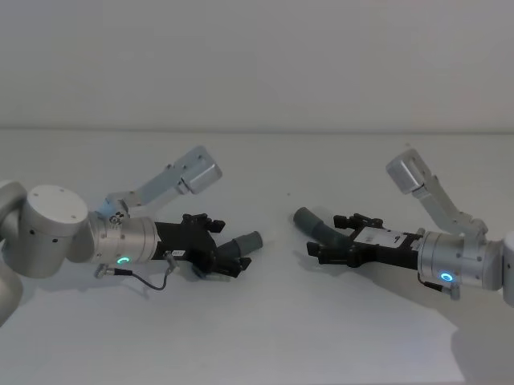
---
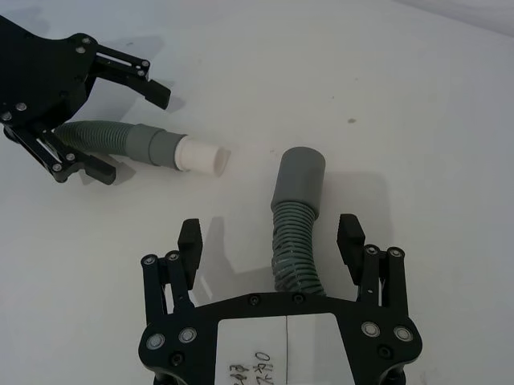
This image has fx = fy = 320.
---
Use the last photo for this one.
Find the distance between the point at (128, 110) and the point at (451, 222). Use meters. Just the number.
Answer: 0.278
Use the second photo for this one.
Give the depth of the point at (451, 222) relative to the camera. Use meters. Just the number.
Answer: 0.184
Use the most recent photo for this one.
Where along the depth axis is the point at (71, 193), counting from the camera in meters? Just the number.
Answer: 0.260
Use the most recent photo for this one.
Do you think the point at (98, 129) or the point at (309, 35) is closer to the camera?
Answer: point at (98, 129)
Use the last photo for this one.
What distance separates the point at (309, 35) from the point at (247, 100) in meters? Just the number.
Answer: 0.092
